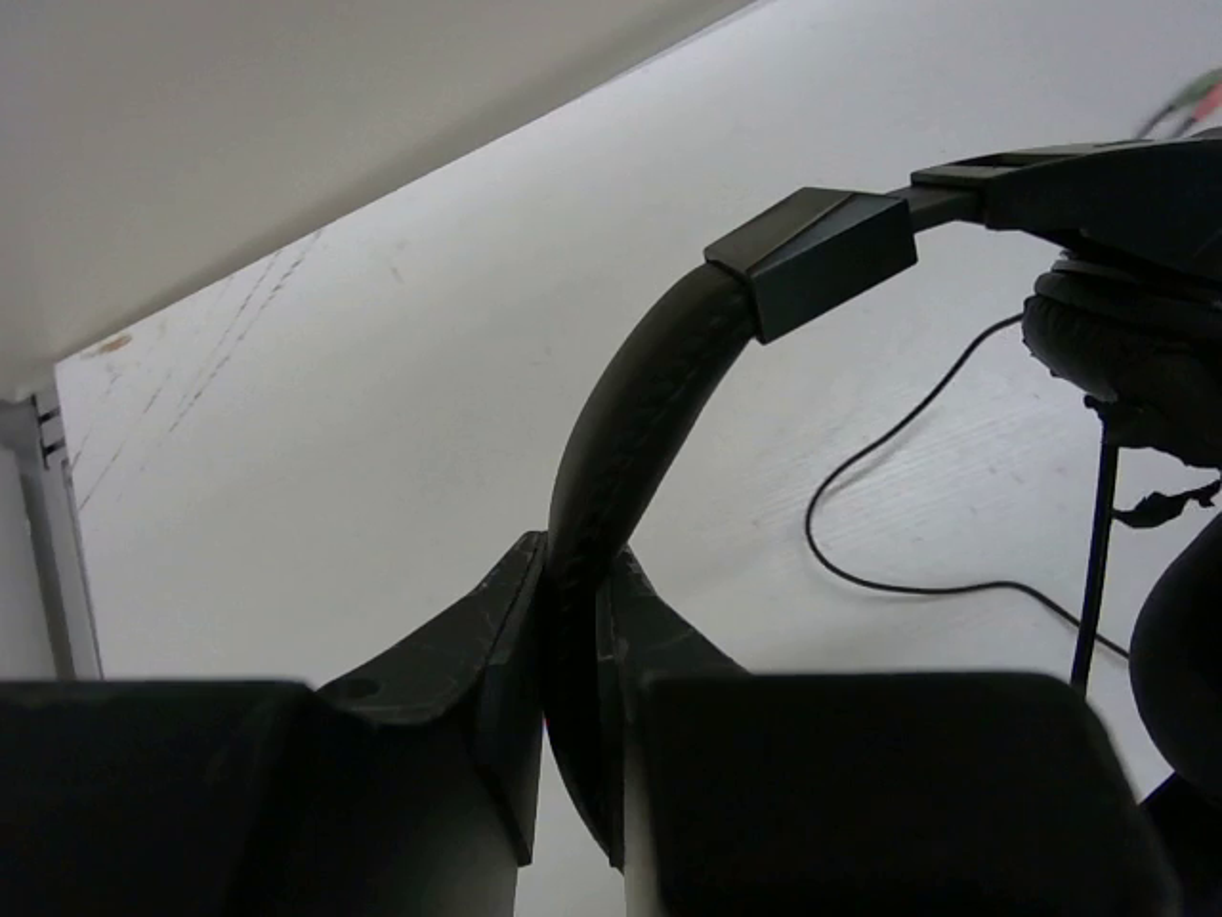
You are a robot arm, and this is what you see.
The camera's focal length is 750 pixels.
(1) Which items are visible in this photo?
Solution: Black headphones, a cable, gripper jaws, a white surface
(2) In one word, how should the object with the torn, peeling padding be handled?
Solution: Gently
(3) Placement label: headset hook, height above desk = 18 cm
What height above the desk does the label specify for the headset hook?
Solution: 18 cm
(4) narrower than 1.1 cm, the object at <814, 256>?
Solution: no
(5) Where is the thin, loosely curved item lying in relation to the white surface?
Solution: On the white surface
